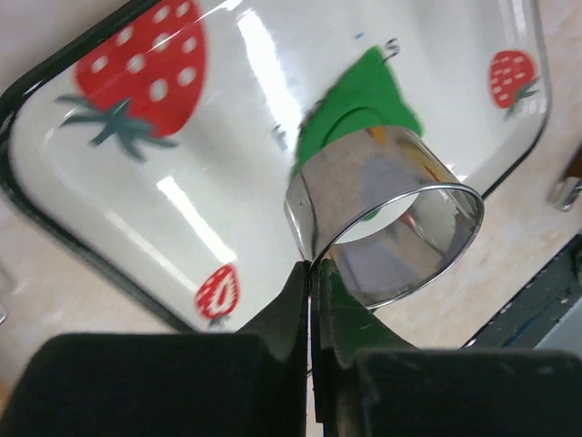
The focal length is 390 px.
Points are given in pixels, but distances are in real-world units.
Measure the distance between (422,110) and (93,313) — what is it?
262 millimetres

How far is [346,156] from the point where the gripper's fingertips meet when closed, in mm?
44

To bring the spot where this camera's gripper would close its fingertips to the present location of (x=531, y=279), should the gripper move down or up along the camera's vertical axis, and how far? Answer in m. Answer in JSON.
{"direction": "down", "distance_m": 0.057}

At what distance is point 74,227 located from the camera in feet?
0.702

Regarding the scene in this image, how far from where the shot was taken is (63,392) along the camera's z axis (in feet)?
0.104

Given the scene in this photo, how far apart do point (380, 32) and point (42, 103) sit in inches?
7.83

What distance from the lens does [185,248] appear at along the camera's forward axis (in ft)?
0.804

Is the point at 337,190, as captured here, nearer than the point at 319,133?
Yes

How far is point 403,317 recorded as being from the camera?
14.50 inches

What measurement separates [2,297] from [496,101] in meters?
0.373

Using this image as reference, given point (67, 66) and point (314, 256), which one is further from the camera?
point (67, 66)

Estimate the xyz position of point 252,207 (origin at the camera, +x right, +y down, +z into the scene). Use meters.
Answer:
(-0.024, -0.007, 0.256)

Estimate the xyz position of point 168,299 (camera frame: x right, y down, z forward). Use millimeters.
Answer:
(-76, 51, 251)

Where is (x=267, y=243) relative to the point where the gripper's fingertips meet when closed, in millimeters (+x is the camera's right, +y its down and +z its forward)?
(-26, -2, 121)

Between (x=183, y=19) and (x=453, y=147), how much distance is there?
22.8cm

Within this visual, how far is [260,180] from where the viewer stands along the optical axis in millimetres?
253

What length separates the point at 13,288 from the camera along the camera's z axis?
21.3cm

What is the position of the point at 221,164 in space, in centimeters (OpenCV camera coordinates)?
(-4.1, -3.2, 23.8)

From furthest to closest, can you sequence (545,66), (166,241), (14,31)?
(545,66)
(166,241)
(14,31)

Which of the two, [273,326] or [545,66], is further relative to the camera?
[545,66]

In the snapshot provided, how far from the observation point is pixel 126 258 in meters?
0.231

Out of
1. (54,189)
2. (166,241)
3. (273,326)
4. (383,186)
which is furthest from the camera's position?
(166,241)

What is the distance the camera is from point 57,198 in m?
0.206

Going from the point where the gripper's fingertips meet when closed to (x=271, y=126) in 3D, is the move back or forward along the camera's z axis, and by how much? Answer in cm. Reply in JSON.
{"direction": "forward", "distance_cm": 9.5}

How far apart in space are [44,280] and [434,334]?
34.8 cm

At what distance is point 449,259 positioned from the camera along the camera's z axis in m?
0.154
